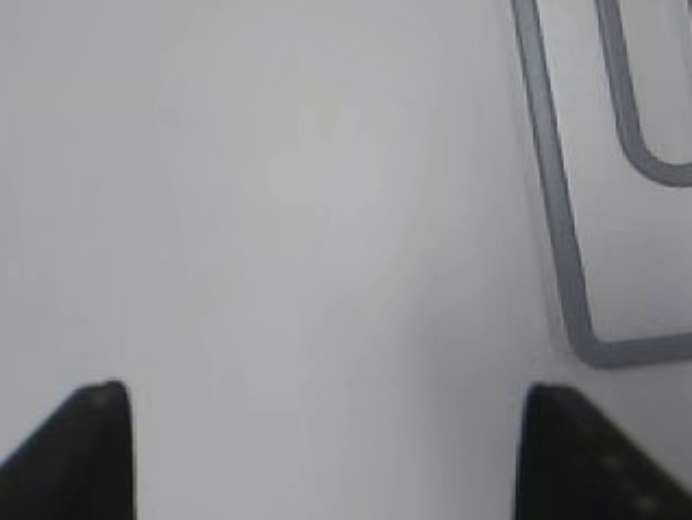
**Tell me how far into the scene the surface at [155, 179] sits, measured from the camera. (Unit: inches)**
Its depth is about 15.8 inches.

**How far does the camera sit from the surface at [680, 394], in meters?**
Maybe 0.379 meters.

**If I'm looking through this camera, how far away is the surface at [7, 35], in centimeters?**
It's roughly 40.9 centimeters from the lens.

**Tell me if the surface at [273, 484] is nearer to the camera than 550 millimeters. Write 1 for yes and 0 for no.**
1

